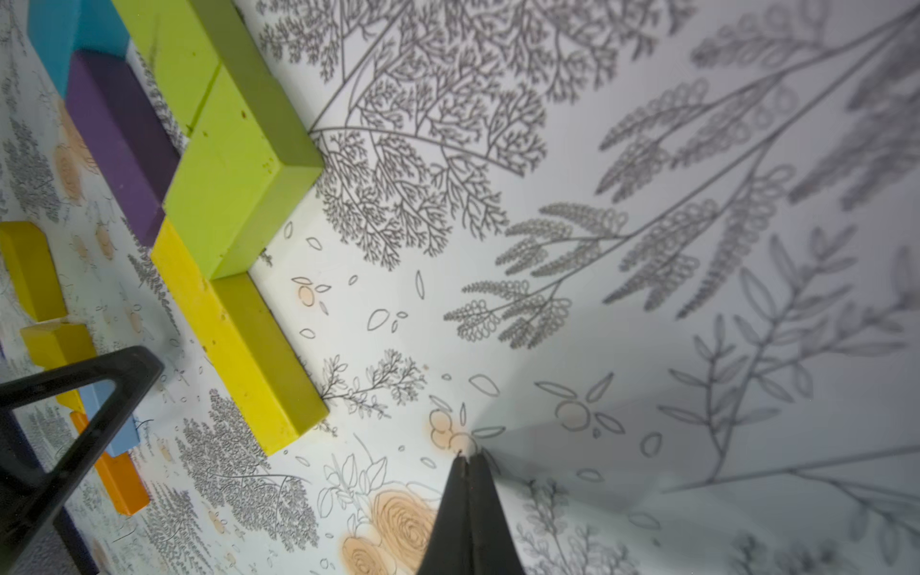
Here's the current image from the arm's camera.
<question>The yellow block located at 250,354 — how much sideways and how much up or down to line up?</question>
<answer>7.6 centimetres left and 1.8 centimetres up</answer>
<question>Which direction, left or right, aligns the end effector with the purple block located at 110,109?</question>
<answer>Left</answer>
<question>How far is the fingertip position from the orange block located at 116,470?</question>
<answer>33.5 centimetres</answer>
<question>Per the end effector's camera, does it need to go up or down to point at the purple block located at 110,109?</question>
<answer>Up</answer>
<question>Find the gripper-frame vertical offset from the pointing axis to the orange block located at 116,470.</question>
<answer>14.8 centimetres down</answer>
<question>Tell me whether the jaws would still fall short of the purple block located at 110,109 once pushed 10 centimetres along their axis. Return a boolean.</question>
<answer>False</answer>
